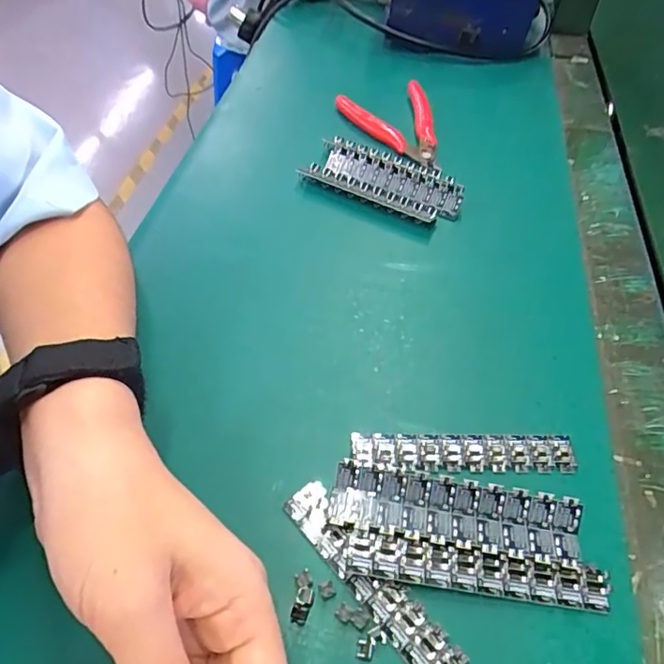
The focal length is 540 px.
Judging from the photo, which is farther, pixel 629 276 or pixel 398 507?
pixel 629 276

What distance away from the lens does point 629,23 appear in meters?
0.645

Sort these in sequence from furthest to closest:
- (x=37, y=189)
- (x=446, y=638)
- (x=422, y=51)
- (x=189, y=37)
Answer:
(x=189, y=37) > (x=422, y=51) > (x=37, y=189) > (x=446, y=638)

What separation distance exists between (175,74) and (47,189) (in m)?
1.364

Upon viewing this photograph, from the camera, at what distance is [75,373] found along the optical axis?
0.206 meters

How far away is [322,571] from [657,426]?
0.189m

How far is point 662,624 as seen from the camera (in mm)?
221

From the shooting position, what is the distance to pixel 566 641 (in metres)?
0.214

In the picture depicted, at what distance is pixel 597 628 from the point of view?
218mm

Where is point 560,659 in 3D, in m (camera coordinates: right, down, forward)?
(0.089, 0.128, 0.210)

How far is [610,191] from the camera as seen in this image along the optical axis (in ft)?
1.348

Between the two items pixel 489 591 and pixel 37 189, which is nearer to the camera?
pixel 489 591

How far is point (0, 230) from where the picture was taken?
27.1cm

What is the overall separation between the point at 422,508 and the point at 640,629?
9.8 centimetres

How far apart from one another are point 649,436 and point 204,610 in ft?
0.760

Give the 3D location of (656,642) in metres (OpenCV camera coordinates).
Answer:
(0.131, 0.126, 0.217)

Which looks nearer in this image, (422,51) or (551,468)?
(551,468)

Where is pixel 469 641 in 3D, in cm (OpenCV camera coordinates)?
(5.5, 12.3, 21.3)

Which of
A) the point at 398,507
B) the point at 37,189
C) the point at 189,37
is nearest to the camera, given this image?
the point at 398,507

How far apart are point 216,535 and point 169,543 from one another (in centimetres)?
1.8

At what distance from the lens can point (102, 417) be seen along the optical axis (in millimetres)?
196

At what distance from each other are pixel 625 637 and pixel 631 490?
0.224 feet

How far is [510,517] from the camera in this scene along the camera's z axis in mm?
241
